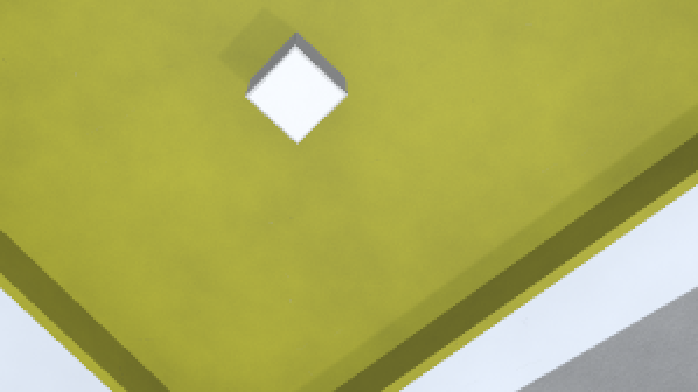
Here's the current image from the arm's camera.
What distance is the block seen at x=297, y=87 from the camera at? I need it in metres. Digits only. 0.314
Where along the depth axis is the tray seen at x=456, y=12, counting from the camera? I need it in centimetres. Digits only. 33.2
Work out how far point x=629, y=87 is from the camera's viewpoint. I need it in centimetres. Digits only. 34.6
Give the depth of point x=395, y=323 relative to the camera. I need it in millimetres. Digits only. 383
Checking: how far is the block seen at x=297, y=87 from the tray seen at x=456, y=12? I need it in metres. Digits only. 0.070
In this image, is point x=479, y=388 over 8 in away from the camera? yes
